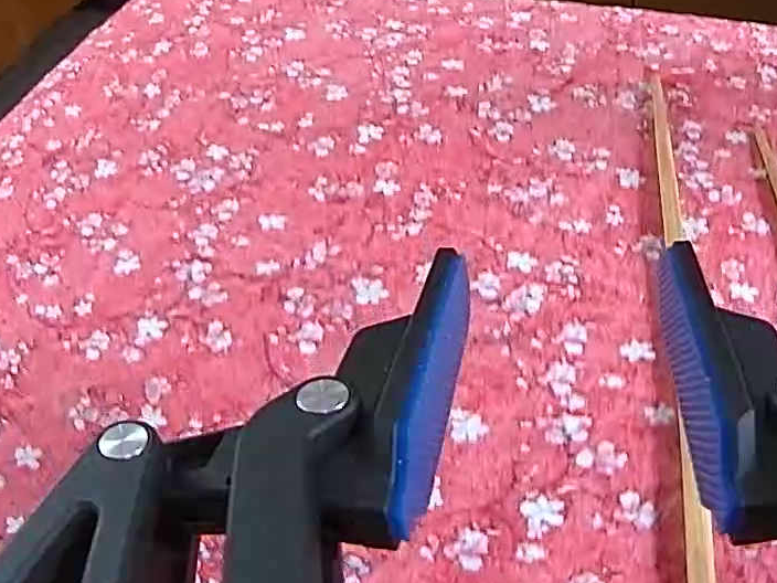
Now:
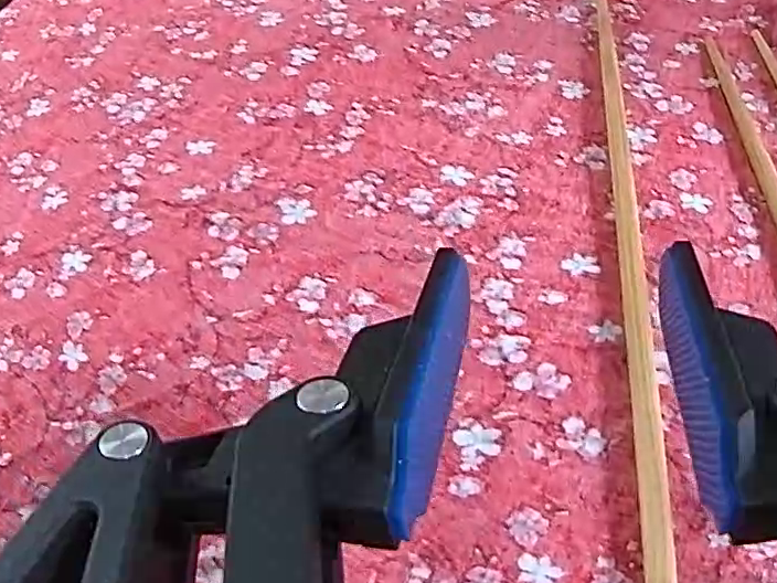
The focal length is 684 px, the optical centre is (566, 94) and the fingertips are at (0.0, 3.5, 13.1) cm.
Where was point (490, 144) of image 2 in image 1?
[553, 230]
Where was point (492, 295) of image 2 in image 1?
[557, 378]
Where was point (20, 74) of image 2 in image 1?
[85, 131]
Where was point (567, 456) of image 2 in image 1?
[623, 526]
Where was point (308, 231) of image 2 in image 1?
[381, 311]
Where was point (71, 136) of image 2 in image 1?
[141, 200]
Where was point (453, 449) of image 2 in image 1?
[519, 518]
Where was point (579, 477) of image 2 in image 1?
[634, 545]
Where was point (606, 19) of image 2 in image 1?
[661, 106]
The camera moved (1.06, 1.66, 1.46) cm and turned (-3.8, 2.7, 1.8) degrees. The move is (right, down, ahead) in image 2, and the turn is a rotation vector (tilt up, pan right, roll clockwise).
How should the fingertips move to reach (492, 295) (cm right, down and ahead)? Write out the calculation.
Same point in image 1: (557, 378)
Lens distortion: large, but it has little effect on this depth
With the camera's turn undone = (557, 378) rotated by (3.8, -2.7, -1.8) degrees = (533, 327)
Shift in x = 533 - 492 = 41 px
Pixels from centre = 533 - 566 = -33 px
Depth = (focal length * move right - pixels from centre * move ahead) / shift = (684 * 1.06 - (-33) * 1.46) / 41 = (725.04 - (-48.18)) / 41 = 773.22 / 41 = 18.9 cm
Right of the camera ~ -2.1 cm
Down from the camera ~ 5.8 cm
Offset = (right, down, depth) - fingertips = (-2.1, 5.8, 18.9) - (0.0, 3.5, 13.1) = (-2.1, 2.3, 5.8) cm
Between the fingers? no
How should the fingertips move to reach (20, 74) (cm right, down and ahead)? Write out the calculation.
Same point in image 1: (85, 131)
Lens distortion: too large to triangulate
Depth by eye ~ 23.2 cm
Right of the camera ~ -24.4 cm
Down from the camera ~ -0.9 cm
Offset = (right, down, depth) - fingertips = (-24.4, -0.9, 23.2) - (0.0, 3.5, 13.1) = (-24.4, -4.4, 10.1) cm
Between the fingers? no
